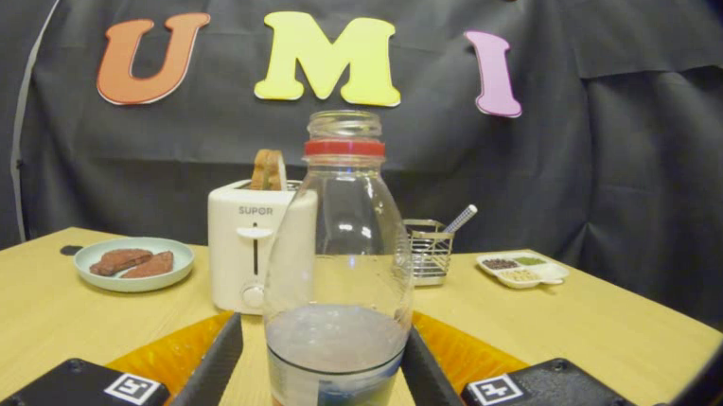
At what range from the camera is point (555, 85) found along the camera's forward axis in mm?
784

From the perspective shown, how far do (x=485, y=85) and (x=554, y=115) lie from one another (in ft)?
0.898

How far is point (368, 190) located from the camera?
0.113 metres

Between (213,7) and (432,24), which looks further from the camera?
(432,24)

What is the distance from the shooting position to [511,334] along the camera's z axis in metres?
0.305

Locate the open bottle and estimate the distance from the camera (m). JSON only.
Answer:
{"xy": [338, 291], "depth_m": 0.104}

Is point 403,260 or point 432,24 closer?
point 403,260

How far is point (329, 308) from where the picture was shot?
0.339 feet

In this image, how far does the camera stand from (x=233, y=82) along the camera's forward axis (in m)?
0.612

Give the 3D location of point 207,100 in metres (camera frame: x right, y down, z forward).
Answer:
(-0.340, -0.267, 0.602)

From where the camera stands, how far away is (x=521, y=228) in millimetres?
787

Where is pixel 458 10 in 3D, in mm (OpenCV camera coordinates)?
(315, -644, 720)

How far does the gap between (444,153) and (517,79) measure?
379 millimetres

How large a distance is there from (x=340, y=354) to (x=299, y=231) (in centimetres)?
5.4

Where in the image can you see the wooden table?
(16, 309)

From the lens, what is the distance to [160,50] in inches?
22.28

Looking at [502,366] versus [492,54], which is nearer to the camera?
[502,366]

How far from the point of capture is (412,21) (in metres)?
0.696

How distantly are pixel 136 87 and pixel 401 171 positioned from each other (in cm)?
69.0
